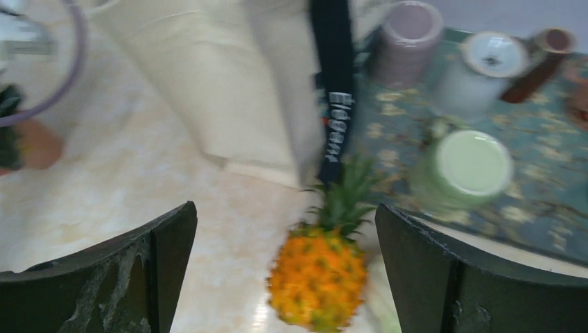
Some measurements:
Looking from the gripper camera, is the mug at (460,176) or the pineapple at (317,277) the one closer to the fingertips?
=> pineapple
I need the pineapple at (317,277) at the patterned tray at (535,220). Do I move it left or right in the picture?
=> right
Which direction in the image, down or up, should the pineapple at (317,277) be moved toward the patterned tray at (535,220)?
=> up
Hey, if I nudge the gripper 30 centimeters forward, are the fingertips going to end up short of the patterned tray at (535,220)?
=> no
